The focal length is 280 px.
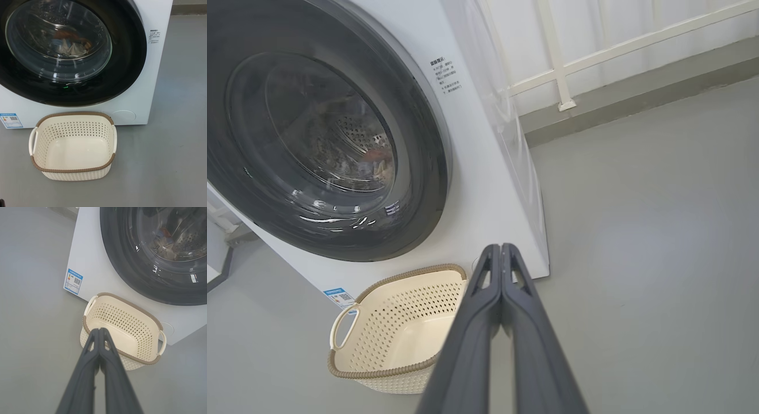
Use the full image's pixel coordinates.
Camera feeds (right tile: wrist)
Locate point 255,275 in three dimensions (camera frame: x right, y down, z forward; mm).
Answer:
(-1072, 325, 1326)

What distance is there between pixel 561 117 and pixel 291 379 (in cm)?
118.9

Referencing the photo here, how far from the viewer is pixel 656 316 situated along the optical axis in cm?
46.0

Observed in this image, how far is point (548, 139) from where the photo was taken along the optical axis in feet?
3.731

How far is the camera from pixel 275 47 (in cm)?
37.2

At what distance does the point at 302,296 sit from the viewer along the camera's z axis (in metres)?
0.991

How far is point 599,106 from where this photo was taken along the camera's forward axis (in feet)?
3.523

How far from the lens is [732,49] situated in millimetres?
1008

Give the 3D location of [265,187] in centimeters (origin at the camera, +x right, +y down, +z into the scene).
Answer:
(-41.1, -3.7, 53.2)

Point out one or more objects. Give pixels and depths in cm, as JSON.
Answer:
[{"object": "raised ledge", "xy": [642, 78], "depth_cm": 111.6}]

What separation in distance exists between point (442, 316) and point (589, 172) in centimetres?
61.2

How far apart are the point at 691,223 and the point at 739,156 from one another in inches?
10.99

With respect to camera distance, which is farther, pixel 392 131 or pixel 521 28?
pixel 521 28

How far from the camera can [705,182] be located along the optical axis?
2.136 ft

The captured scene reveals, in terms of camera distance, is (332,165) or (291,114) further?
(332,165)

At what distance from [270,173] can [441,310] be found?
44.0 centimetres

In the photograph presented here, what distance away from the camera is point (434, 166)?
16.38 inches

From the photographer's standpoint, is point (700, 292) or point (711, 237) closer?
point (700, 292)
